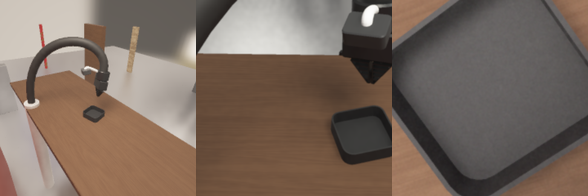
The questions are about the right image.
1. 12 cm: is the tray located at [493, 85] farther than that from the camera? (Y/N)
Y.
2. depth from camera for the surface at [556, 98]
About 25.8 cm.
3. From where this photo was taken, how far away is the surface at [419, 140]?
About 24.3 cm.
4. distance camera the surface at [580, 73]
About 25.4 cm.
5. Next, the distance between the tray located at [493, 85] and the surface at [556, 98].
About 3.6 cm.
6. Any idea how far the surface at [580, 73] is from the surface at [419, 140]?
About 9.7 cm.
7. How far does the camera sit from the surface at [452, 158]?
About 26.8 cm.
